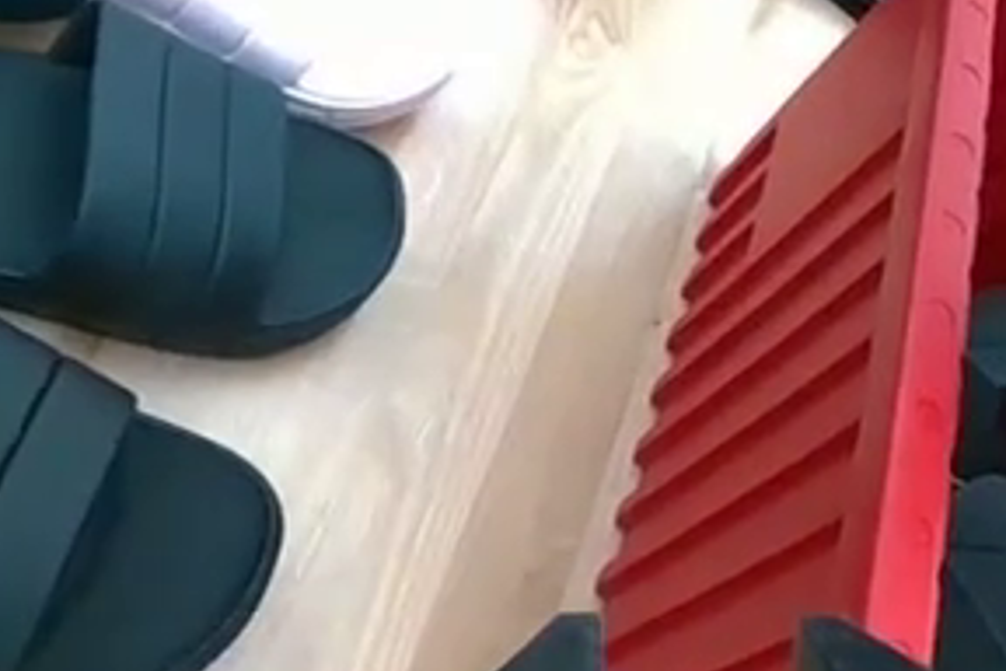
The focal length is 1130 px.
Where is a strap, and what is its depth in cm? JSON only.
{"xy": [179, 207], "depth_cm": 34.5}
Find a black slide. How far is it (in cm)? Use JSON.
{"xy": [96, 179], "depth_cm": 32.6}
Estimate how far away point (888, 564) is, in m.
0.240
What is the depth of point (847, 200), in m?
0.391
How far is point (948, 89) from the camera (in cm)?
32.5
